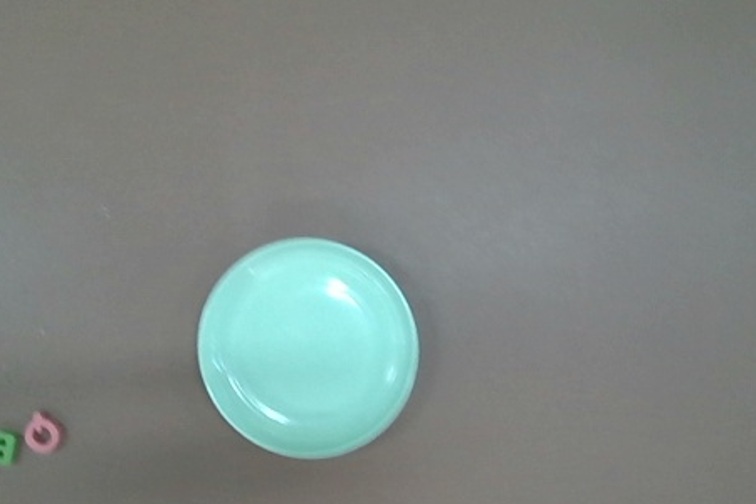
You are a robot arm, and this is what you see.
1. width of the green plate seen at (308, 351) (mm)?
202 mm, roughly.
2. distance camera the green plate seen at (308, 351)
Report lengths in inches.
I'd estimate 23.9 in.
